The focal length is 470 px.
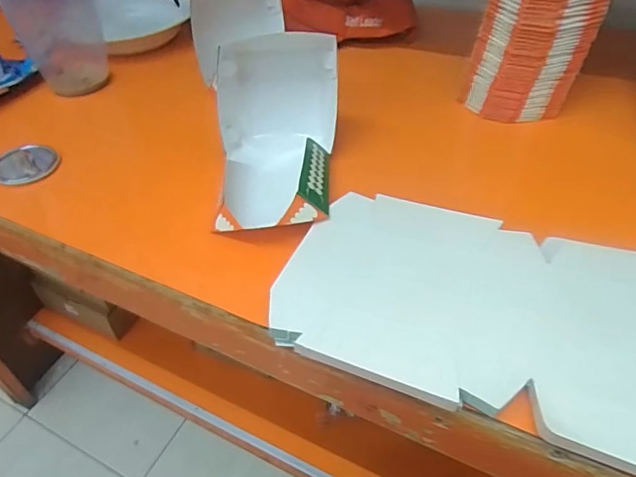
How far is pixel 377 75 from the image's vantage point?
63.3cm

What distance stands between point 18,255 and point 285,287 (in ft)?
1.051

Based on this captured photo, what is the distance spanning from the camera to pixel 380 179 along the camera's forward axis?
0.550 meters

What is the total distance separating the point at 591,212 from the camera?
1.628 ft

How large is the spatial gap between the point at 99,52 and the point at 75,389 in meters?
0.942

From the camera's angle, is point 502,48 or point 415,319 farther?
point 502,48

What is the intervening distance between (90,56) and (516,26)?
492mm

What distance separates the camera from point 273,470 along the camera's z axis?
1.038 meters

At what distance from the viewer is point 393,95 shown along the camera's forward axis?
0.612 metres

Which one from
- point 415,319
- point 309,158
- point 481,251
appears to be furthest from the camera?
point 309,158

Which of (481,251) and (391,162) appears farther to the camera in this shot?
(391,162)

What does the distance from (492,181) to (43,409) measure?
3.933 ft

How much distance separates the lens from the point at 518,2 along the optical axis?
501mm

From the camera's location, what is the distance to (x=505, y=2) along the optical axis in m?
0.510

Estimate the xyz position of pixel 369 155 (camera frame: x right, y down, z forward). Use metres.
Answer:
(0.057, -0.094, 0.565)

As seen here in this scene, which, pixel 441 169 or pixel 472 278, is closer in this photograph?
pixel 472 278

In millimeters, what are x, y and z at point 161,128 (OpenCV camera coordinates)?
(-234, -161, 692)

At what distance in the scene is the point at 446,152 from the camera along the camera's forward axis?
0.559 meters

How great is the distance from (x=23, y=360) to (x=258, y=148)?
1.014 metres

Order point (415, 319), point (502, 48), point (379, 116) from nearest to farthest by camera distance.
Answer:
point (415, 319)
point (502, 48)
point (379, 116)

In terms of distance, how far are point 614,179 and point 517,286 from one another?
223 mm

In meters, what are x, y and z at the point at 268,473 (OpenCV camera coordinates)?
(-0.115, 0.550, 1.033)

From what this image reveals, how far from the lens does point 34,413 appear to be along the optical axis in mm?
1112
